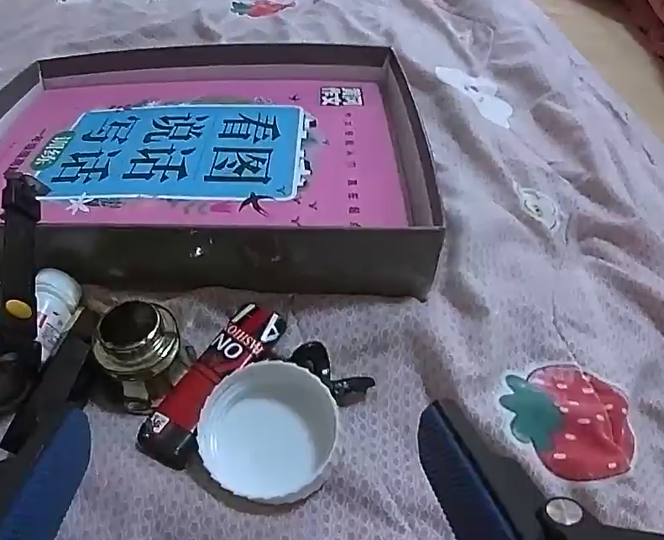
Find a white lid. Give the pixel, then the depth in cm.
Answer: (268, 430), 18.0 cm
